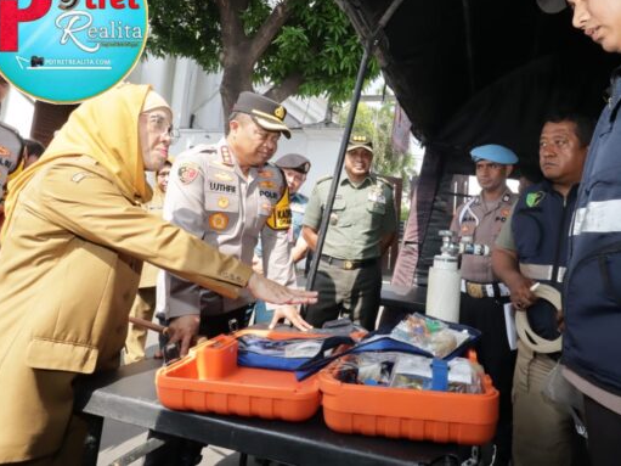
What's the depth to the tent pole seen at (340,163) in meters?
2.36
